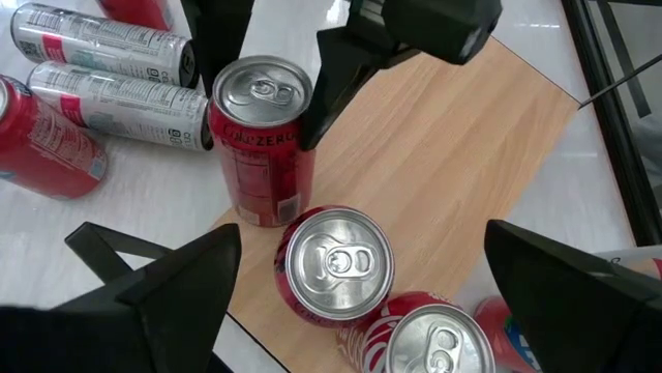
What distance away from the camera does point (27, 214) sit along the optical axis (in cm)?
30.8

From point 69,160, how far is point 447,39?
0.30m

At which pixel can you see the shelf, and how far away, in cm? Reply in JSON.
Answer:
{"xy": [454, 155], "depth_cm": 33.4}

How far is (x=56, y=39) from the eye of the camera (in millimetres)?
312

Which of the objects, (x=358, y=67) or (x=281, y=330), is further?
(x=281, y=330)

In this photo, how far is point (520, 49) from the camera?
0.45 m

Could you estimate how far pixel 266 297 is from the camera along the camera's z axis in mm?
271

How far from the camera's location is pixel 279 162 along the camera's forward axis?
19.4cm

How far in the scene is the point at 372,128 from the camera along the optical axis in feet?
1.09

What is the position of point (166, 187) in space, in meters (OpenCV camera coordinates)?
(-0.164, 0.000, 0.332)

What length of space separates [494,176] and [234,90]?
0.27 metres

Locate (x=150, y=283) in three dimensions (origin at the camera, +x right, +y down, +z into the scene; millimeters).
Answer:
(-35, 19, 64)

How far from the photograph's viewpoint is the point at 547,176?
0.39 metres

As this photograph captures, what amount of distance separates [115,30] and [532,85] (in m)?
0.44

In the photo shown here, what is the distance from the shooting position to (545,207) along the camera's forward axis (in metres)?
0.38

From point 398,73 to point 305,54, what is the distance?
4.64 inches

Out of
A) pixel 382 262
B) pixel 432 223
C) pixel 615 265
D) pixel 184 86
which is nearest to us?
pixel 615 265

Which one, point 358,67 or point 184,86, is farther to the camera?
point 184,86
